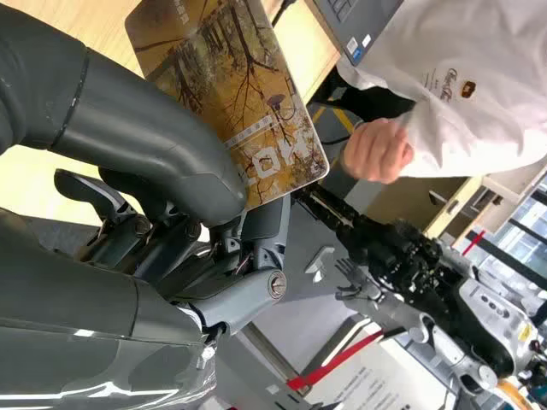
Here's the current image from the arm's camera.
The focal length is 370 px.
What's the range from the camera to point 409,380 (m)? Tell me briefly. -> The depth of point 409,380 is 7.06 m.
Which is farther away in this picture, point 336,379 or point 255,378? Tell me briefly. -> Between point 336,379 and point 255,378, the greater distance from the camera belongs to point 336,379.
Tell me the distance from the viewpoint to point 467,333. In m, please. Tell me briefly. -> The z-distance from the camera to point 467,333 is 1.73 m.
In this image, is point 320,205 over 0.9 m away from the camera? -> Yes.
